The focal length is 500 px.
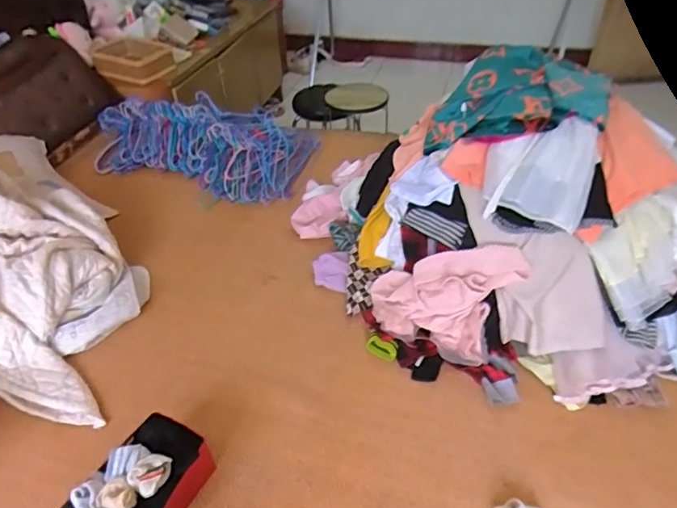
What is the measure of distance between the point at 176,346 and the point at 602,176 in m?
0.998

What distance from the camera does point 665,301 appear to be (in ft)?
3.387

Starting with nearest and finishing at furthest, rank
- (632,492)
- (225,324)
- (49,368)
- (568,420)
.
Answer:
(632,492) → (568,420) → (49,368) → (225,324)

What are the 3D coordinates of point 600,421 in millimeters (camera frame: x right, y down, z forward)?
(486, 311, 929)

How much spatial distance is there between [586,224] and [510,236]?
0.482 feet

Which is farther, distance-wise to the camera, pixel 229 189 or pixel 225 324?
pixel 229 189

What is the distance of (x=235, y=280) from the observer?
52.29 inches

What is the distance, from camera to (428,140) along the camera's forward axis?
117.0 centimetres

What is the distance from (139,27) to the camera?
2026 millimetres

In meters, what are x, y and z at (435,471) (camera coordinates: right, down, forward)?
(0.172, 0.385, 0.890)

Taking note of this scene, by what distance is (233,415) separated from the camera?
1.000 m

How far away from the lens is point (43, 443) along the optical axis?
37.77 inches

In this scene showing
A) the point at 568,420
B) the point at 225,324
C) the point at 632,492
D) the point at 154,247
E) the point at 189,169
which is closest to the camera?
the point at 632,492

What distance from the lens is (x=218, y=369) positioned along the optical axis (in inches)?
43.30

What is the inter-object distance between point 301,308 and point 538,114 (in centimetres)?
68.8

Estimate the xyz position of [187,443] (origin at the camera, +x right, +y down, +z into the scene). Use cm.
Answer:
(-25.7, 32.4, 86.1)

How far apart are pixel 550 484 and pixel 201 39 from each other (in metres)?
2.045

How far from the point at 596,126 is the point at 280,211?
0.845 metres

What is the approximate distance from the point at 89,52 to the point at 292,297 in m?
1.432

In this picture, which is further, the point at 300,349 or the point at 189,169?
the point at 189,169

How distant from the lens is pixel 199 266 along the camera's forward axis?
1366 mm

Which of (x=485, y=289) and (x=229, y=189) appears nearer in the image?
(x=485, y=289)

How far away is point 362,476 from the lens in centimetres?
89.3
